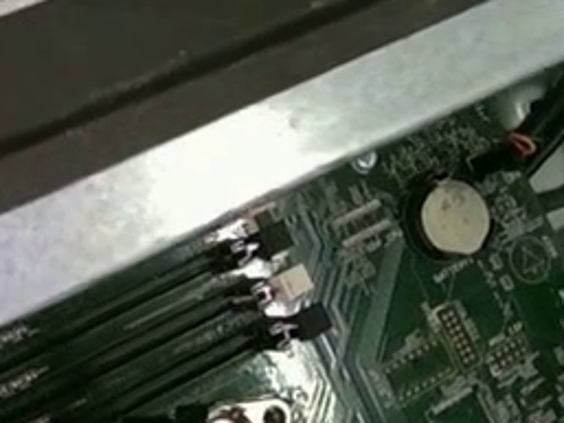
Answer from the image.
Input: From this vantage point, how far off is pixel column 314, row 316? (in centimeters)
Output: 20.5 cm
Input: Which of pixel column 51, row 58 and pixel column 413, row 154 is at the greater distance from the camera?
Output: Pixel column 413, row 154
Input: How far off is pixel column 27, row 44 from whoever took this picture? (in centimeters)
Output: 5.4 cm
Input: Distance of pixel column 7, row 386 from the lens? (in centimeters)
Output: 19.1 cm
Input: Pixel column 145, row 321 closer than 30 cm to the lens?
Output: Yes
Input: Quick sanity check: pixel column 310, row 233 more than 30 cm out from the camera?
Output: No
